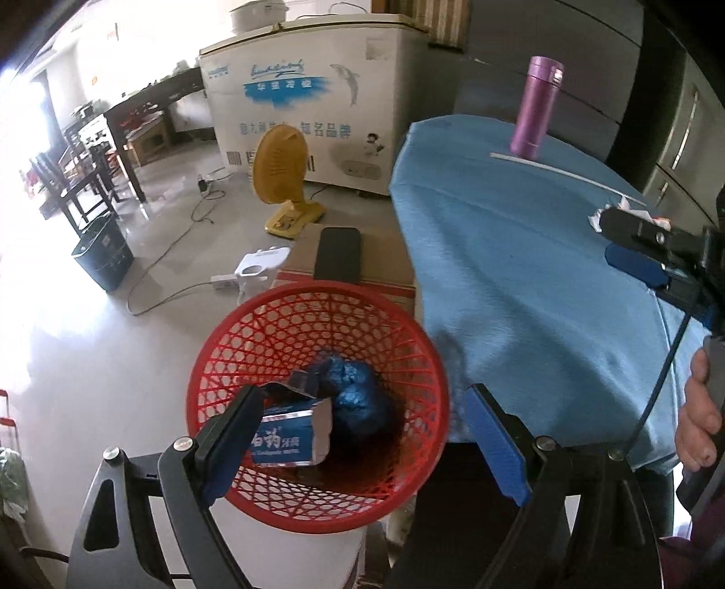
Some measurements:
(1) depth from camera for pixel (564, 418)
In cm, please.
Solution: 17.5 cm
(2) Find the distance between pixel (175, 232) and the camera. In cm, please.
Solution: 121.8 cm
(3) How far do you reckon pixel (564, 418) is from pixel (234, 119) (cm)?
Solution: 167.6 cm
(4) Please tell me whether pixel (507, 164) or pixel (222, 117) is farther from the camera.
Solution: pixel (222, 117)
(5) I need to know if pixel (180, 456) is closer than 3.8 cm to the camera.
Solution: no
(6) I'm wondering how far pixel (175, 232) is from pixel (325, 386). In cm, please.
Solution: 140.7 cm
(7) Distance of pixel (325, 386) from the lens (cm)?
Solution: 32.8 cm
